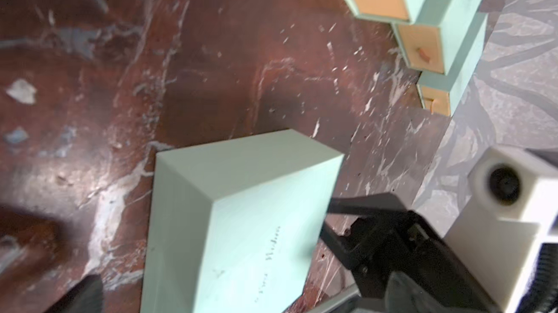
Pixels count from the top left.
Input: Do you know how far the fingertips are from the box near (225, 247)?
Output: around 1.4 cm
